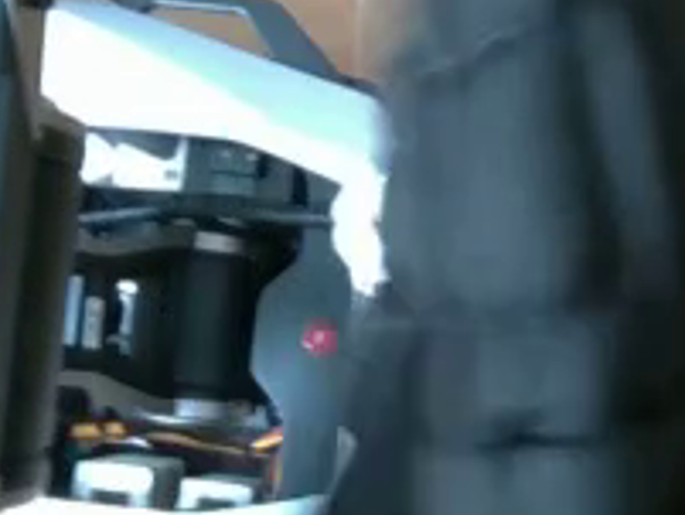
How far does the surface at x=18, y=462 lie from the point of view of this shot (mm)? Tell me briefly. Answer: The depth of the surface at x=18, y=462 is 492 millimeters.
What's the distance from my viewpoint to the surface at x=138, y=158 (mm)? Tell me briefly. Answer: Along the camera's viewing axis, the surface at x=138, y=158 is 1086 millimeters out.
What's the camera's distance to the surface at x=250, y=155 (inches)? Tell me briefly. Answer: The surface at x=250, y=155 is at a depth of 41.2 inches.
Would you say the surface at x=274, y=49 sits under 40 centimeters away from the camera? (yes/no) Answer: no
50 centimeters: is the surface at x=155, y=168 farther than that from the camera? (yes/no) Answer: yes
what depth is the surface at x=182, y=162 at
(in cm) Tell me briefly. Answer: Seen from the camera, the surface at x=182, y=162 lies at a depth of 107.6 centimeters.
